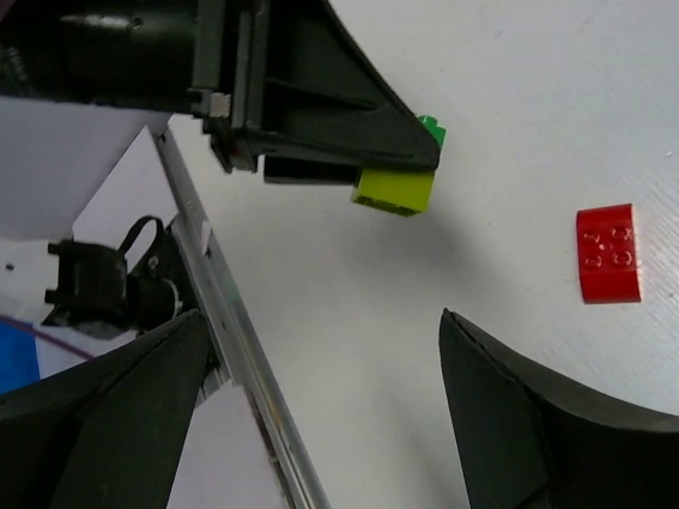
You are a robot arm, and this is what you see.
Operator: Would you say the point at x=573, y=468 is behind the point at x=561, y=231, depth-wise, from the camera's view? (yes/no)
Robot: no
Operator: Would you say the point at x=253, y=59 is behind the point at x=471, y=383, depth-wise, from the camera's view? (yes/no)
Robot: yes
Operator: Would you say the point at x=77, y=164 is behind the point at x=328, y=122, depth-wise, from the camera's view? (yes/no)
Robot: yes
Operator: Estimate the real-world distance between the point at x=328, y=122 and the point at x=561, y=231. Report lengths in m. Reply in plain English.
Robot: 0.206 m or so.
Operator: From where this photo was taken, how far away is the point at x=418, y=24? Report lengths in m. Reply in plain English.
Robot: Roughly 0.440 m from the viewpoint.
